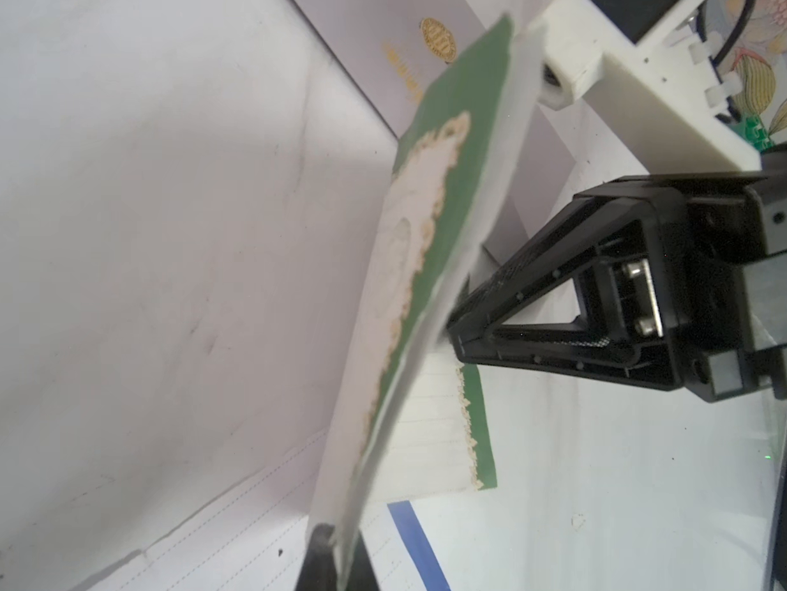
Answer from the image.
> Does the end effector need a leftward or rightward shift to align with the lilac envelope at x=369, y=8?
right
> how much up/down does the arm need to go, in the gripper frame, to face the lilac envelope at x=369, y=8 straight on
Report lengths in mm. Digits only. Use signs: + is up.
+116
